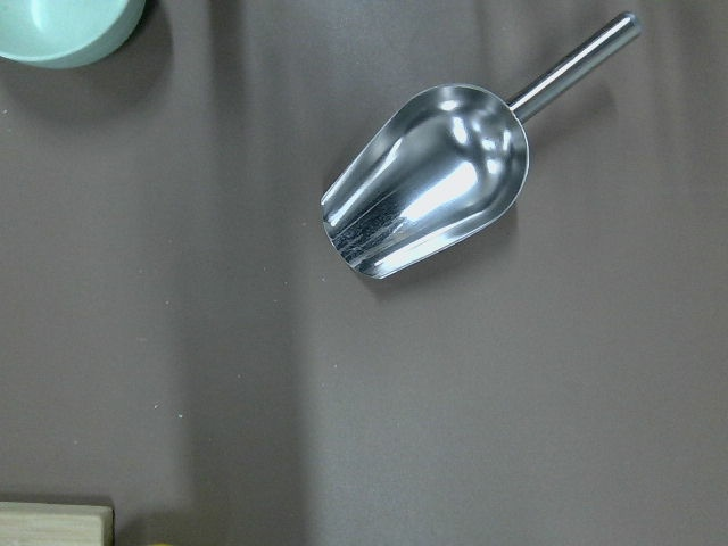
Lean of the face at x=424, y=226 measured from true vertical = 82°
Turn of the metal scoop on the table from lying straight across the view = 43°
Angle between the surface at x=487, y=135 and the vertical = 59°
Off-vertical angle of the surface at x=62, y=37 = 79°
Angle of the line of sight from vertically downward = 2°
